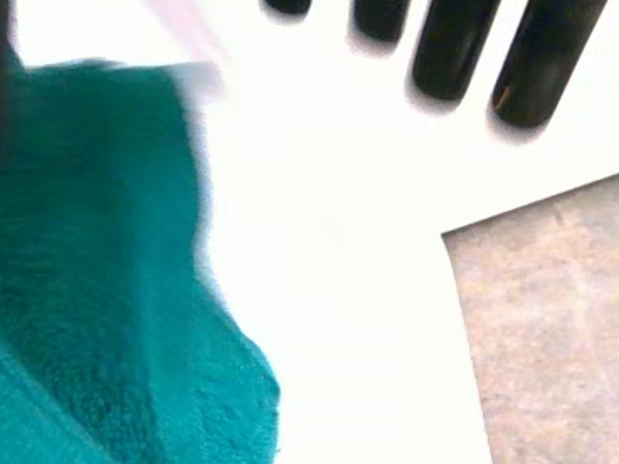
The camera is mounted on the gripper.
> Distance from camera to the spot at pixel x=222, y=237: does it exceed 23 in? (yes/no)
no
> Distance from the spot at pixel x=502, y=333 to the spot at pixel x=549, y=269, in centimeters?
I'd say 9.3 cm.
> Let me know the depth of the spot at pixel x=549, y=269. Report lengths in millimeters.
The spot at pixel x=549, y=269 sits about 748 mm away.
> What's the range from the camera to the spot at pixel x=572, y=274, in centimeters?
Its depth is about 72.9 cm.
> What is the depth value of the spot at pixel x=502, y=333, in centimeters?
The spot at pixel x=502, y=333 sits about 72.4 cm away.
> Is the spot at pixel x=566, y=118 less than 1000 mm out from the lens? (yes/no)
yes
